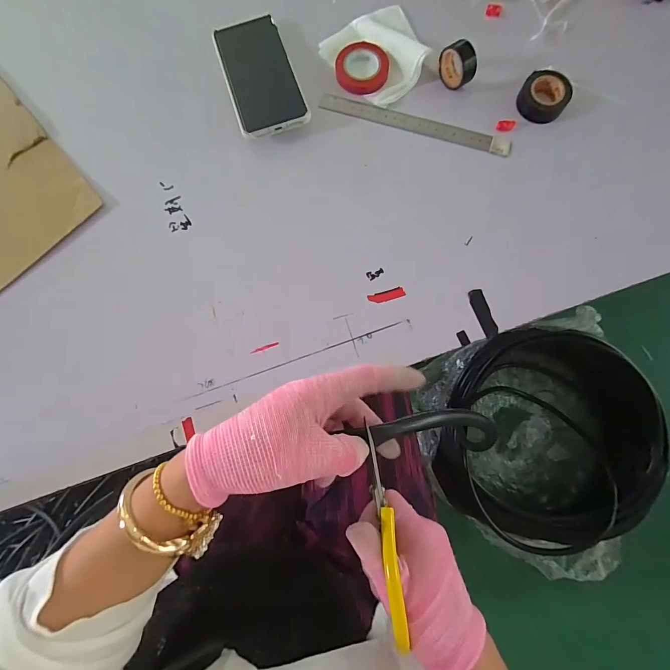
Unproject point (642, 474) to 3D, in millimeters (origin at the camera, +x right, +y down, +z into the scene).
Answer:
(743, 336, 832)

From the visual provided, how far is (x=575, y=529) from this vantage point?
3.006ft

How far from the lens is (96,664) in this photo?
0.212 meters

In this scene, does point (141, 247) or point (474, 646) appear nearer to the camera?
point (474, 646)

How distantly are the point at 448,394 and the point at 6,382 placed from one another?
84.0 centimetres

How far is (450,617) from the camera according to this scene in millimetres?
237

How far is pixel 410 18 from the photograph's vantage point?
421 mm

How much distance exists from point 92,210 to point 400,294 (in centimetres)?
35.3

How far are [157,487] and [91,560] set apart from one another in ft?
0.220

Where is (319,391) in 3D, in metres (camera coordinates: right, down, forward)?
(-0.010, 0.038, 0.232)

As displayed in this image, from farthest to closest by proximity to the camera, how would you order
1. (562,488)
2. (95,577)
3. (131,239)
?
1. (562,488)
2. (131,239)
3. (95,577)

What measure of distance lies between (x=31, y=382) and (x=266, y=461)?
349mm

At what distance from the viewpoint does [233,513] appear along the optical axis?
0.422 m

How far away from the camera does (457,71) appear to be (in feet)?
1.277

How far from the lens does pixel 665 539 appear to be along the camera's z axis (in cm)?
132.9

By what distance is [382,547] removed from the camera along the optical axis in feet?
0.796

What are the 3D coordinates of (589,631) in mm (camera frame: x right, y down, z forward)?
(1119, 1304, 1513)

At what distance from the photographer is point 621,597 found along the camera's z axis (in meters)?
1.447

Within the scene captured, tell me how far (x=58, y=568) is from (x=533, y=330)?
3.251ft

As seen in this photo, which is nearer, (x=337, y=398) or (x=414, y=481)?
(x=337, y=398)

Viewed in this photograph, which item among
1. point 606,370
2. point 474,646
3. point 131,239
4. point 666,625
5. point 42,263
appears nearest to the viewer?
point 474,646

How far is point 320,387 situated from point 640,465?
1.007 meters

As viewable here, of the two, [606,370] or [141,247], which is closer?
[141,247]
